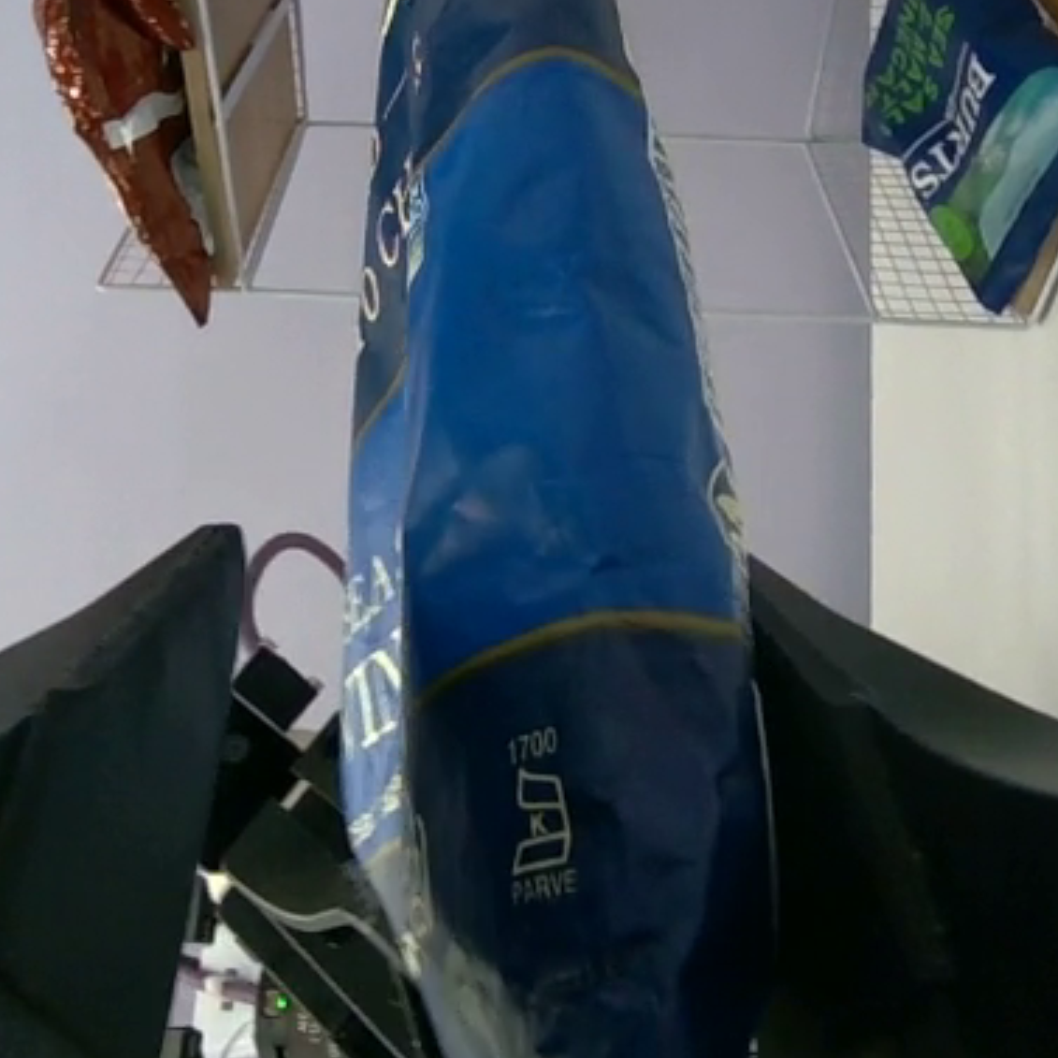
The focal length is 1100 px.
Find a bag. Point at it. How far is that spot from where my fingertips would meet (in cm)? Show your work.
Where the fingertips would meet: at (452, 554), depth ≈ 14.9 cm
Bag: at (994, 116), depth ≈ 49.0 cm
Forward = object depth - fingertip depth = 49.0 - 14.9 = 34.1 cm
Right of the fingertips ≈ 23.9 cm
Down from the fingertips ≈ -15.2 cm
Distance = √(forward² + right² + down²) = √(34.1² + 23.9² + (-15.2)²) = 44.3 cm
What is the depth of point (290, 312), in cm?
85.9
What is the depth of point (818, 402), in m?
0.841
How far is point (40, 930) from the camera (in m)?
0.081
